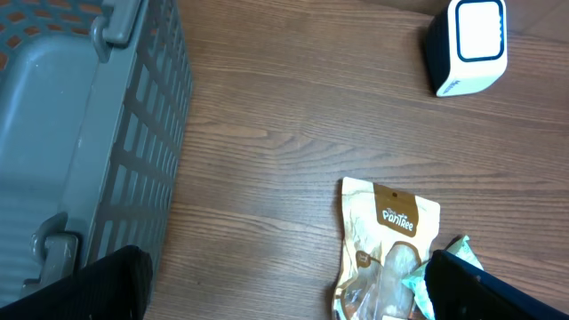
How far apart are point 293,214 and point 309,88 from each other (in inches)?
7.49

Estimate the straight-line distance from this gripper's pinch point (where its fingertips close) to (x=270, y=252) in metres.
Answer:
0.306

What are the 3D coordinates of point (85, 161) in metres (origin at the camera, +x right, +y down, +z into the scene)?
(-0.104, 0.000, 0.148)

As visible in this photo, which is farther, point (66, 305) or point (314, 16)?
point (314, 16)

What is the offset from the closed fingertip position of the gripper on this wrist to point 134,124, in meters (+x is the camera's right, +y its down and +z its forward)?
(-0.104, -0.059, 0.105)

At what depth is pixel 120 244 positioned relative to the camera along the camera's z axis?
20.2cm

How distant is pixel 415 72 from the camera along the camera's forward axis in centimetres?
46.1

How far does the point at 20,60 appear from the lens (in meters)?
0.380

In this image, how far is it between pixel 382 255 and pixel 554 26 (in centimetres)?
47.8

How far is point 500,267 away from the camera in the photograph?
412mm

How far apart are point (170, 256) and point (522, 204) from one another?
0.517 meters

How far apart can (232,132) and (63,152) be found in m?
0.220

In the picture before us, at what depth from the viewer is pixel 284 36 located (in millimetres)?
452

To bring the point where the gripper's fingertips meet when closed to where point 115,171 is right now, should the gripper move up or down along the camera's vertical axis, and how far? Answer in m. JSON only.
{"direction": "up", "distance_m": 0.027}

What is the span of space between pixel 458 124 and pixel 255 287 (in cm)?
39.0

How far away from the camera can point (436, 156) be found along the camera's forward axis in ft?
1.432

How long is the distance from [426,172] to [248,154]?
265mm

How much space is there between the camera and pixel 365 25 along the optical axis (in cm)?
47.0

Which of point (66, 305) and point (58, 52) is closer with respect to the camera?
point (66, 305)

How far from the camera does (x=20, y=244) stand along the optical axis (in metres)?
0.347

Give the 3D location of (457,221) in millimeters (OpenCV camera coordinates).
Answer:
(251, 89, 419)

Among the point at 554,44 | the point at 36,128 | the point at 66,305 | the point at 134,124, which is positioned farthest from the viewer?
the point at 554,44

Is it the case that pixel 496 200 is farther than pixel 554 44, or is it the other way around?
pixel 554 44

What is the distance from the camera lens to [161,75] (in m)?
0.246

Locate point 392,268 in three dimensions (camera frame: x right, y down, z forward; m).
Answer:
(0.138, 0.139, 0.371)

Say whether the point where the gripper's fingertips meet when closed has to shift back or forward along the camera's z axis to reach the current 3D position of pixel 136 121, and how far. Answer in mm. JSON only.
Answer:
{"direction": "forward", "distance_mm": 108}

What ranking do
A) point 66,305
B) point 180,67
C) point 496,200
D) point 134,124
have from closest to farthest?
point 66,305 → point 134,124 → point 180,67 → point 496,200
